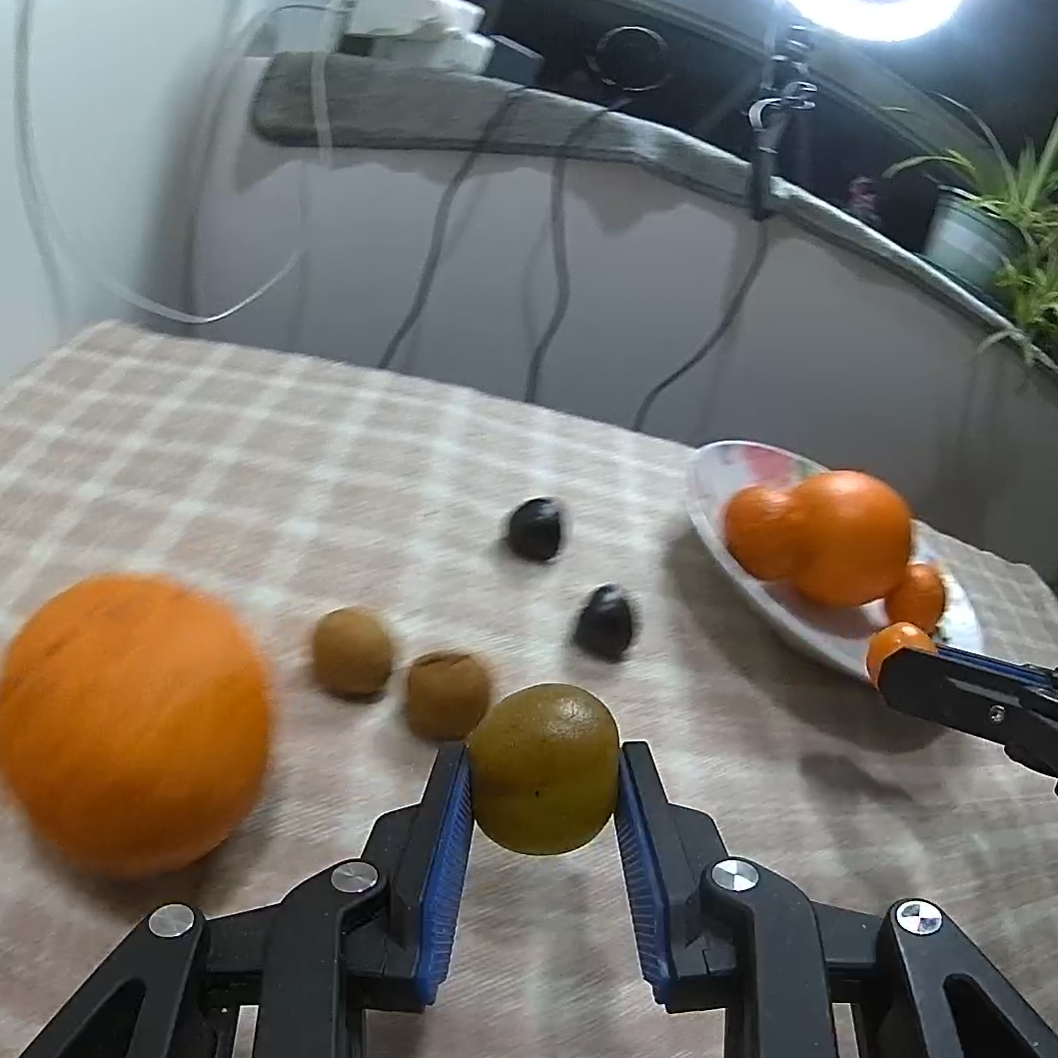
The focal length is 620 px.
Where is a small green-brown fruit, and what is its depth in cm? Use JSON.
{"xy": [545, 768], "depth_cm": 10.5}
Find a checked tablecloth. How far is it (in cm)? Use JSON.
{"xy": [207, 460], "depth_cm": 23.1}
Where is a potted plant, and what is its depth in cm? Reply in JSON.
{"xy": [1005, 230], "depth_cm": 42.3}
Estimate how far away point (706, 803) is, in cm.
18.4
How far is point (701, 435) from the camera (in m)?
0.569
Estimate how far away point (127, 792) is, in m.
0.089
